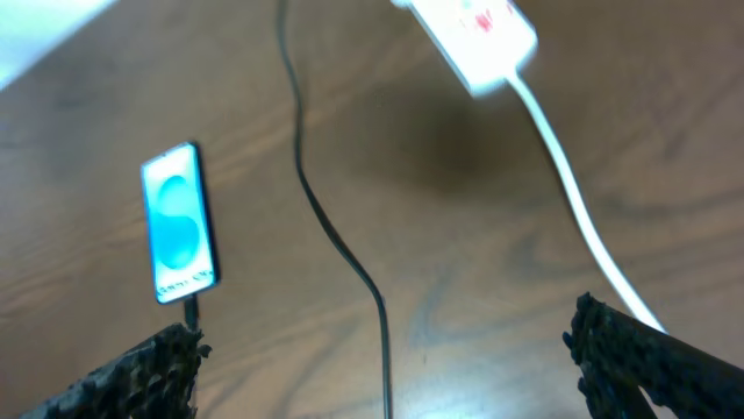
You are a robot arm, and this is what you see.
(1) Along the approach axis, how far is the phone at (181, 248) ahead of the jaws? Reply in plain English.
Solution: Around 25cm forward.
(2) Left or right: where is the phone at (181, 248) relative to the jaws? Reply in plain English.
Solution: Pretty sure it's left.
